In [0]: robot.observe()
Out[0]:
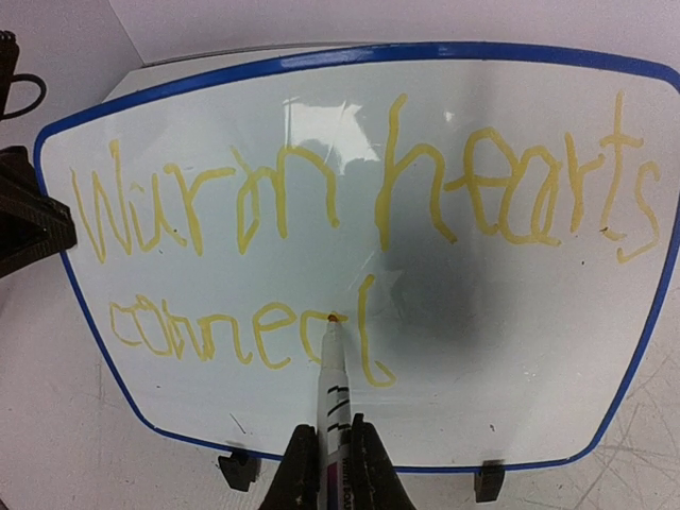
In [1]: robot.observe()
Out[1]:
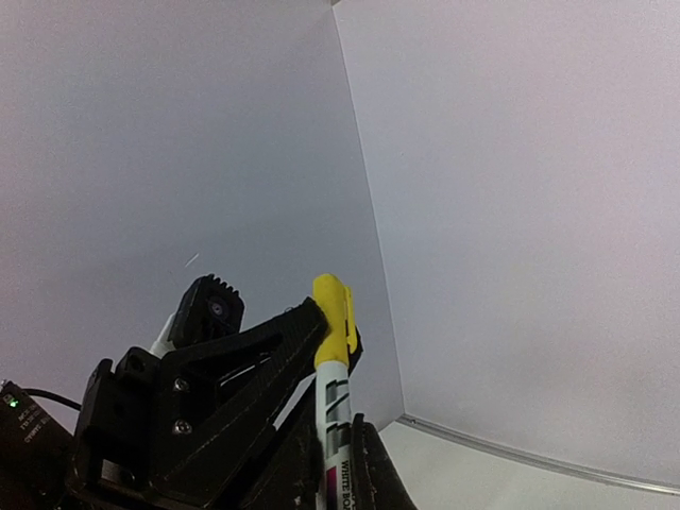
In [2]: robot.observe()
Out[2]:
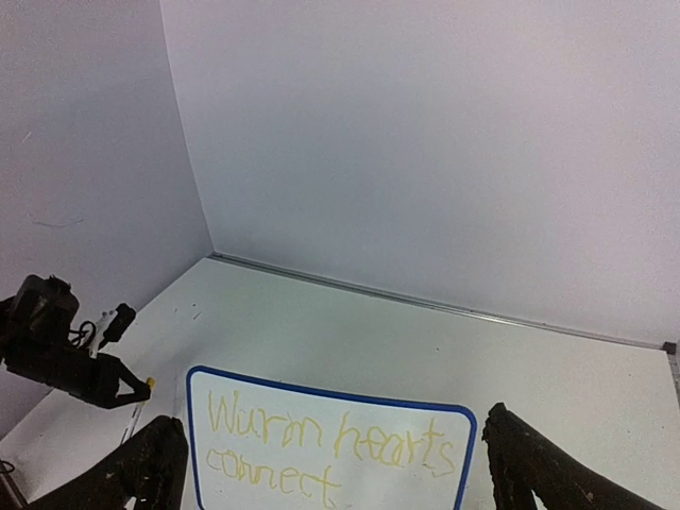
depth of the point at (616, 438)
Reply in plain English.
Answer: Maybe 384 mm.
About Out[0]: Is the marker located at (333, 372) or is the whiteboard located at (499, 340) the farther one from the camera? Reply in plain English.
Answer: The whiteboard is more distant.
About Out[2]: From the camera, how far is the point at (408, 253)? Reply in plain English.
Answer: 702 mm or so.
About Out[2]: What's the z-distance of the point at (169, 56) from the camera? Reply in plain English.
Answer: Maybe 713 mm.
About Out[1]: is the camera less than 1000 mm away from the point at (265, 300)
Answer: Yes.
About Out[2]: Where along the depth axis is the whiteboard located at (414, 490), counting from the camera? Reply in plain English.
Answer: Looks like 298 mm.
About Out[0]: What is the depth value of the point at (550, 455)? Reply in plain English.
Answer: About 163 mm.
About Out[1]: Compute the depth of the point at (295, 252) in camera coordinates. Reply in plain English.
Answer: About 632 mm.
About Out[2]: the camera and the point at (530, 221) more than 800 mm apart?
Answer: No.
